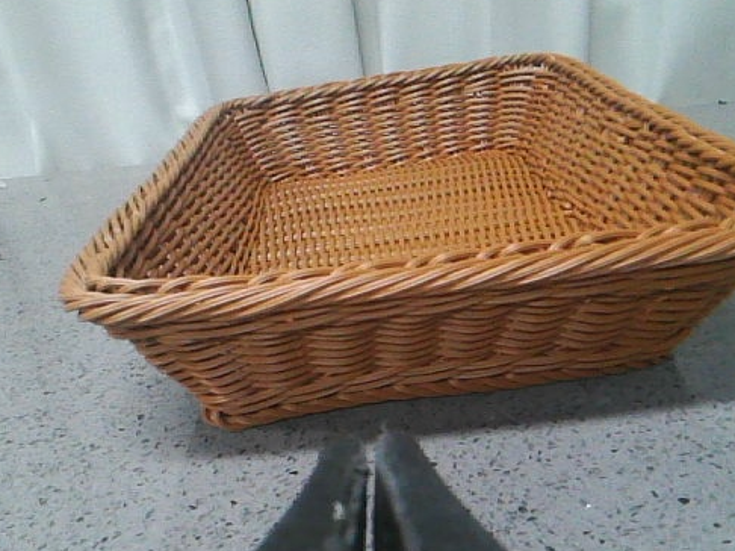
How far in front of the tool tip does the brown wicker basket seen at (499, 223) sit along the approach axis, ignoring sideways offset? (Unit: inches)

Close to 11.1 inches.

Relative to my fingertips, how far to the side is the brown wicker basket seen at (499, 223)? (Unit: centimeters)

Should be 7.5 centimeters to the right.

